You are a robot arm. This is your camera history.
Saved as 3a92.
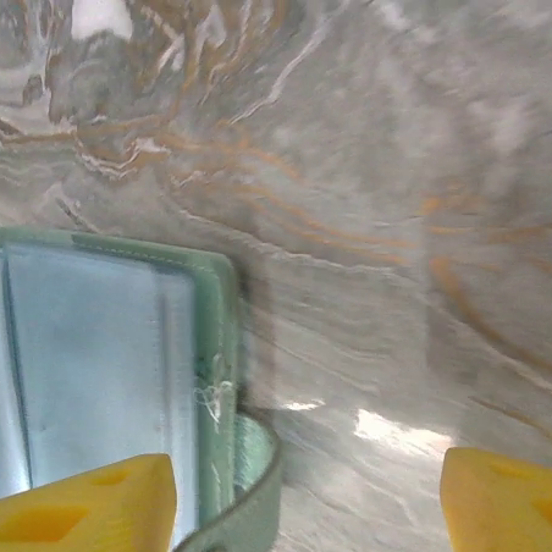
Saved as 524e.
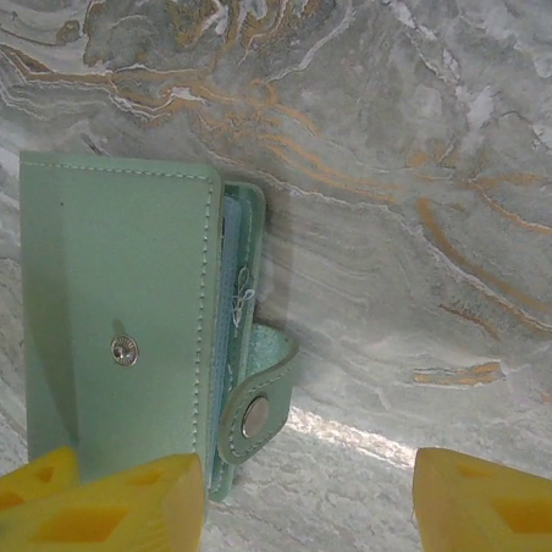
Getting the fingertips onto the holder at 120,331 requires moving 0.052 meters left, 0.006 meters up and 0.046 meters forward.
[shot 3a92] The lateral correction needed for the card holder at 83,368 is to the left.
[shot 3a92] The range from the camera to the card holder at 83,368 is 0.138 meters.
